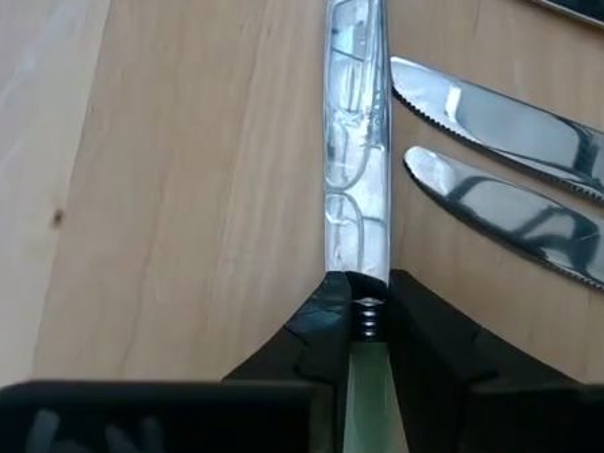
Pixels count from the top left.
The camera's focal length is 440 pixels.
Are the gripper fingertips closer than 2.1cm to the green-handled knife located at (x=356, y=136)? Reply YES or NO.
NO.
